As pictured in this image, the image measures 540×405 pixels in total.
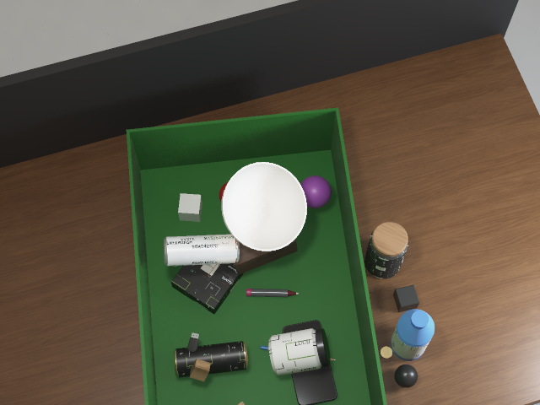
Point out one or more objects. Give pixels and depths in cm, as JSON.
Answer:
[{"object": "can", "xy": [200, 250], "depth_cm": 176.8}]

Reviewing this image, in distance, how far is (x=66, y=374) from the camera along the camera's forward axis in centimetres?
184.1

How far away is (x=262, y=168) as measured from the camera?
5.926ft

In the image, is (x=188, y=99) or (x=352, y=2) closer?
(x=352, y=2)

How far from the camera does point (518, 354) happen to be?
1.85 m

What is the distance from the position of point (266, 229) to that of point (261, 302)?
0.499 feet

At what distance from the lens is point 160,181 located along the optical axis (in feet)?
6.53

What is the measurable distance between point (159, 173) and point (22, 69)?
3.442 ft

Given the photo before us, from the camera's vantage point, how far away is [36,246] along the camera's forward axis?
1.94 m

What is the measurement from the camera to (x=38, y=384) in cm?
183.4

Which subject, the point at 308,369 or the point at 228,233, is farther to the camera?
the point at 228,233

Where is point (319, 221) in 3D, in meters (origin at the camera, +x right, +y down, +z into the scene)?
(0.097, 0.037, 1.957)

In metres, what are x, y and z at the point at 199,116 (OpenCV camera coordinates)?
(-0.146, -0.179, 2.053)

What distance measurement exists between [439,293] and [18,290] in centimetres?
80.7

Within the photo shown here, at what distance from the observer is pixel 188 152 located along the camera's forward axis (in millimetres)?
1954

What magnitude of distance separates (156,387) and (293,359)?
0.866ft

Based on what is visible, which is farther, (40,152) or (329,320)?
(40,152)

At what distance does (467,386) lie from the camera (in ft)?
6.01
